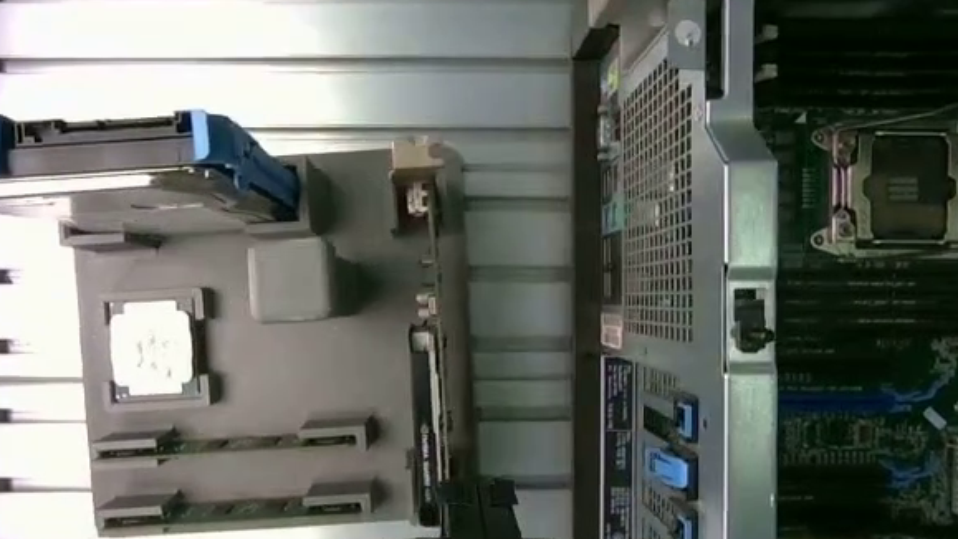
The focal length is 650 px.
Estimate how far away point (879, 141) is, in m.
0.353
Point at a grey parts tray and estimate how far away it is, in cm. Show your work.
Position in the image: (325, 419)
Endpoints: (82, 353), (466, 333)
Span in pixels = √((466 - 82)² + (353 - 333)²) = 385 px
Real span ≈ 21.4 cm
Depth = focal length × real span / span in pixels = 650 × 21.4 / 385 = 36.1 cm
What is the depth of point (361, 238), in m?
0.361
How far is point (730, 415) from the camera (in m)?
0.204
